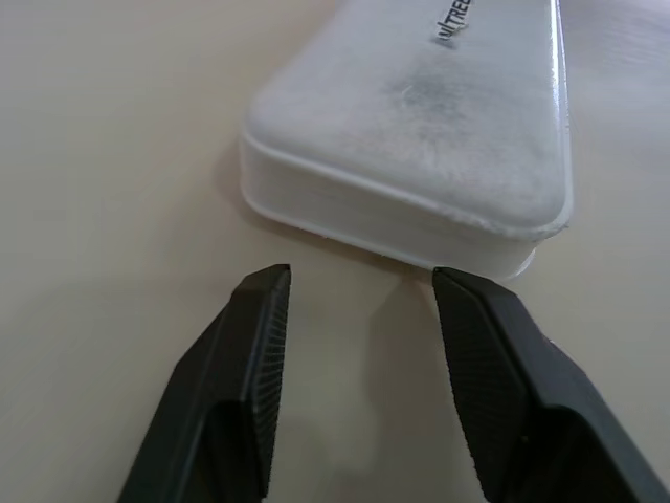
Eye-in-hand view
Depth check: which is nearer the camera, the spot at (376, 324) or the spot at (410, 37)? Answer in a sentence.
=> That would be the spot at (376, 324).
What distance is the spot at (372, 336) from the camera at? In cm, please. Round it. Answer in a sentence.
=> I'd estimate 10 cm.
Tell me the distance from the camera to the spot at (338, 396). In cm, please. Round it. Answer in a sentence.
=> I'd say 9 cm.
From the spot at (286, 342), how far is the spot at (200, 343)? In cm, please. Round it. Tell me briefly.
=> Around 3 cm.
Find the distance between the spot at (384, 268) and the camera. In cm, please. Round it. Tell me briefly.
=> About 12 cm.
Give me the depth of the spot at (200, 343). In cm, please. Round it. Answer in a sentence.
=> That's 7 cm.
